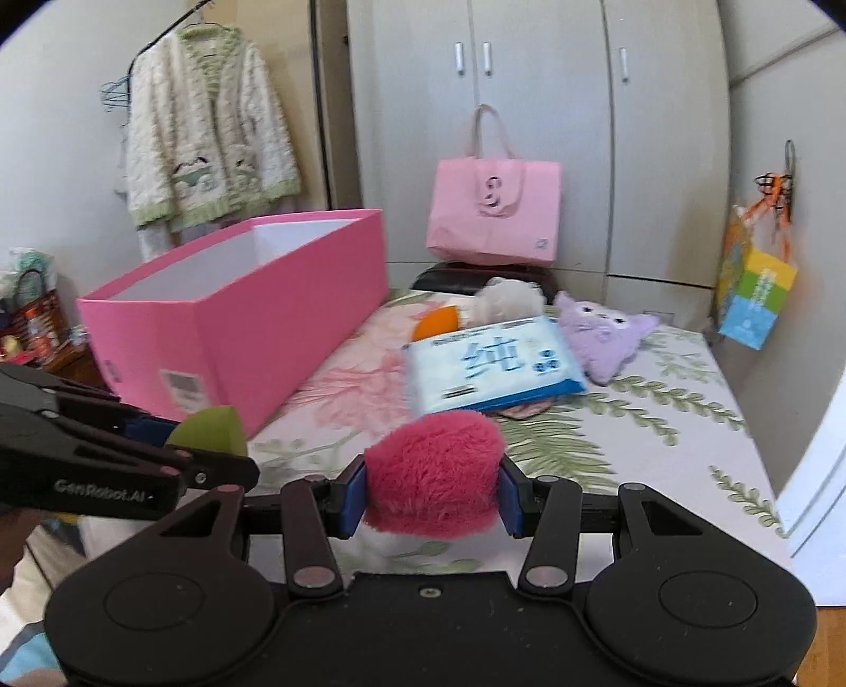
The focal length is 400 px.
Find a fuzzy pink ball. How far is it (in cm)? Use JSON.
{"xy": [433, 473], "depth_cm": 12.6}
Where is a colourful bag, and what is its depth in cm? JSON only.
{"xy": [756, 280], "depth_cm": 50.2}
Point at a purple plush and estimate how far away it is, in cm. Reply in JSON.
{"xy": [603, 337], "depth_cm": 30.1}
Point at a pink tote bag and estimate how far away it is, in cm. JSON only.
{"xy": [495, 211], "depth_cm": 87.1}
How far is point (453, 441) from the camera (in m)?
0.134
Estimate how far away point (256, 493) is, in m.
0.219
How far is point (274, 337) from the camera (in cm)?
27.8
